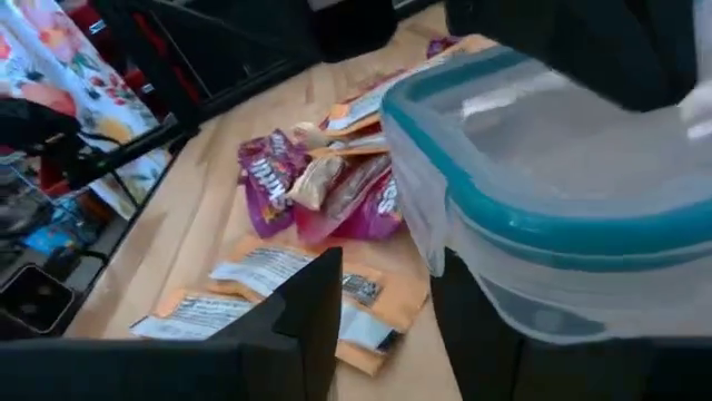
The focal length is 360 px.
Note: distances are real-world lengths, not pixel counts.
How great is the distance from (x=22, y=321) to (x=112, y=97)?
6.996 ft

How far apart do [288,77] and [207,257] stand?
42.8 cm

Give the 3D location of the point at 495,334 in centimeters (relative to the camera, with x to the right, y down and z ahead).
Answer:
(2.7, 2.5, 6.7)

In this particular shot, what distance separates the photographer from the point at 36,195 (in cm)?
282.1

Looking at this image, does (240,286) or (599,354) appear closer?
(599,354)

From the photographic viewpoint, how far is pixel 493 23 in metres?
0.12

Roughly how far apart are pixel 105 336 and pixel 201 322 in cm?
10.2

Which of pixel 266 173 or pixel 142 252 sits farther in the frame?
pixel 142 252

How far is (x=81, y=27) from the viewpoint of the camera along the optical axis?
192.6 centimetres

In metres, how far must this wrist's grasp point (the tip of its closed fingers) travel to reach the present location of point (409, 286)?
0.07

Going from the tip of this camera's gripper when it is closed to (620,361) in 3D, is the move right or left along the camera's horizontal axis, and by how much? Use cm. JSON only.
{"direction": "right", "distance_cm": 2.0}

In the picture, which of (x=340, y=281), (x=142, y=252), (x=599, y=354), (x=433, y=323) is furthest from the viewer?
(x=142, y=252)

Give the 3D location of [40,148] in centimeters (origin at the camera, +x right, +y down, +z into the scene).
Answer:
(-55.6, -9.6, 63.9)

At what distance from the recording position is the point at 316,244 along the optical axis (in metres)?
0.23

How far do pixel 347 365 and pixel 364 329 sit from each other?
17 mm

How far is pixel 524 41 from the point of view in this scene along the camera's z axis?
4.46 inches

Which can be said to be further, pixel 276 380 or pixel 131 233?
pixel 131 233

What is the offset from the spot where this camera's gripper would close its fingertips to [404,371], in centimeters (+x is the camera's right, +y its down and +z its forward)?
(1.0, 4.8, 3.2)

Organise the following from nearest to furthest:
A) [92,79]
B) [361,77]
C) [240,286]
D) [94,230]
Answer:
[240,286] < [361,77] < [92,79] < [94,230]

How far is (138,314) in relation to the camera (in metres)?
0.26

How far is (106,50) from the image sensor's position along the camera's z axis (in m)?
2.00

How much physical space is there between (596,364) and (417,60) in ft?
1.34

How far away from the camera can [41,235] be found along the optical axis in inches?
102.25

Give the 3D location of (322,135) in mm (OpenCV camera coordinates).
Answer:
(-26, -60, 327)

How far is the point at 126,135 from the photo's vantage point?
2.12 metres

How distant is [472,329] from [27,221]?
382.6 centimetres

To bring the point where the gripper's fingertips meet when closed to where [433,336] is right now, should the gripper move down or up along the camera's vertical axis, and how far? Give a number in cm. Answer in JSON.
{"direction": "down", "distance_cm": 3.6}
